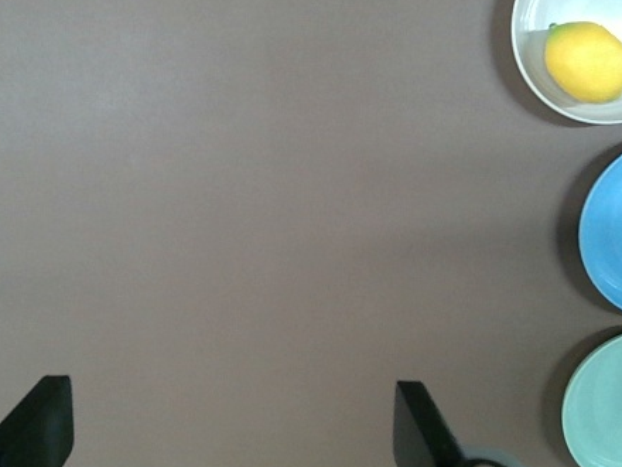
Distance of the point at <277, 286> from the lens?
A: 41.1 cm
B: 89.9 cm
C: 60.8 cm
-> C
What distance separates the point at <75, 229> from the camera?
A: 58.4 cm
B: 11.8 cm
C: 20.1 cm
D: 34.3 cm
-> A
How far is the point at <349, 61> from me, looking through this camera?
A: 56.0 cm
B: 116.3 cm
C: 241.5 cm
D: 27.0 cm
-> A
